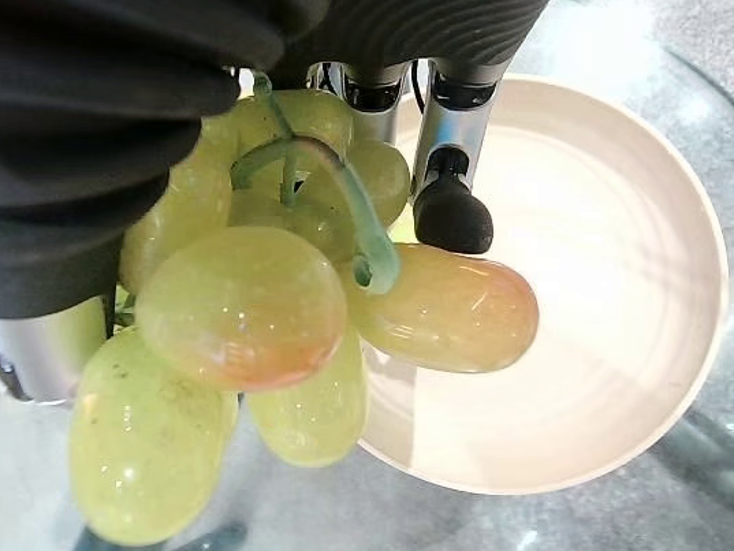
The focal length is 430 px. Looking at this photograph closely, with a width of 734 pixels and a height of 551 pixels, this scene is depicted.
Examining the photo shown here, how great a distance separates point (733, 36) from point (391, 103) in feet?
2.18

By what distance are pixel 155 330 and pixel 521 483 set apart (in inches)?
7.64

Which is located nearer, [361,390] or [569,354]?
[361,390]

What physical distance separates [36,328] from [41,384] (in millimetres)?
16

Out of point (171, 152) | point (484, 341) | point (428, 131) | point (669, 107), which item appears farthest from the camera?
point (669, 107)

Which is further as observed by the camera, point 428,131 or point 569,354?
point 569,354

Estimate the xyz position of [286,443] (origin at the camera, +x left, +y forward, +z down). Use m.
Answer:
(0.019, 0.097, 0.039)

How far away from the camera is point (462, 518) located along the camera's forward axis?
0.63 m

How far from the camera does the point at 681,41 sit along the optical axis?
59.3cm

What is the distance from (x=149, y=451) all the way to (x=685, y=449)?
669 mm

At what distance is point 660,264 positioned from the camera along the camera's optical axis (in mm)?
220

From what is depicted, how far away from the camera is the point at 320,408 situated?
9.5 centimetres

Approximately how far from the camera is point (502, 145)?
24.9 centimetres

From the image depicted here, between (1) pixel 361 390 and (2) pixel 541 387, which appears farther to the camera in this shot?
(2) pixel 541 387

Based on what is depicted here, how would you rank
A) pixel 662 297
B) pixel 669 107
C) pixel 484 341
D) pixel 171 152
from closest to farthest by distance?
pixel 171 152
pixel 484 341
pixel 662 297
pixel 669 107

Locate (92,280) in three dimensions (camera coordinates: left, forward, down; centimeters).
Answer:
(4.6, 6.8, 0.1)

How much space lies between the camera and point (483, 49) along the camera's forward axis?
9.7 cm

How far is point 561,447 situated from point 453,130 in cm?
16.3

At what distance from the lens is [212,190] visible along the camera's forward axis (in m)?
0.08

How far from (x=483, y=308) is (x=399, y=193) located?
46 mm

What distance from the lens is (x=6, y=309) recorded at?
2.34 inches

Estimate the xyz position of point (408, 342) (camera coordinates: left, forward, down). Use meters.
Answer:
(-0.009, 0.097, 0.015)

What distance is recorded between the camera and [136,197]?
59mm
